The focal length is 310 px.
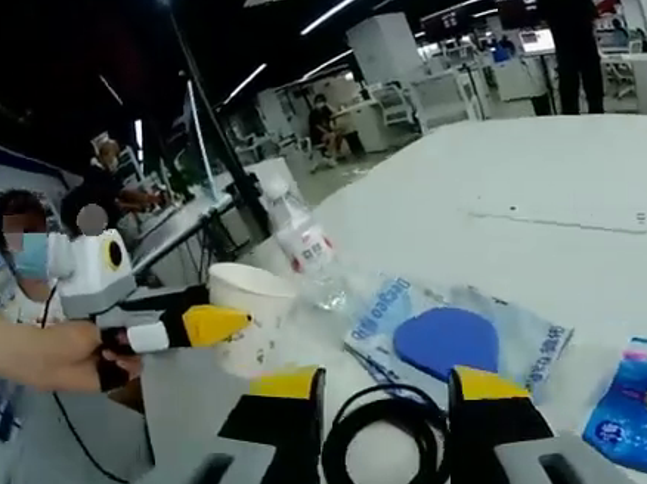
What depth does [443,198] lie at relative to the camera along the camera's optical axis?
529mm

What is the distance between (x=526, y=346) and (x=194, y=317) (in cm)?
26.2

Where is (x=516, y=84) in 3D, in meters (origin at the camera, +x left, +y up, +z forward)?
(-2.778, 2.389, 3.549)

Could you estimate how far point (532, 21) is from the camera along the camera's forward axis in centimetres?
191.3

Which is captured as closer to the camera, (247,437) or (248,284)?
(247,437)

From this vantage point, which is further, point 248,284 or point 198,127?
point 198,127

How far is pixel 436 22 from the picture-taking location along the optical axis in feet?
8.809

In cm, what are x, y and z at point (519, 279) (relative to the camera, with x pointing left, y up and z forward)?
(-20.9, -4.3, 28.6)

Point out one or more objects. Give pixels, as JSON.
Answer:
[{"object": "coiled black cable", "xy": [384, 450]}]

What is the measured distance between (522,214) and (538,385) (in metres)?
0.287

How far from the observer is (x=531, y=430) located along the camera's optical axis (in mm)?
60

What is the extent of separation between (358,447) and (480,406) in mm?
185

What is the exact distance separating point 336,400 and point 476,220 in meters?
0.322

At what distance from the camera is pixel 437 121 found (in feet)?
8.072

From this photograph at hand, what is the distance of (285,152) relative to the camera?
526.8 centimetres

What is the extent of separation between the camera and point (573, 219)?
0.310 meters

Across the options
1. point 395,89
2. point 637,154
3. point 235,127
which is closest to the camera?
point 637,154

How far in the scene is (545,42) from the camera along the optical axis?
6.514 ft
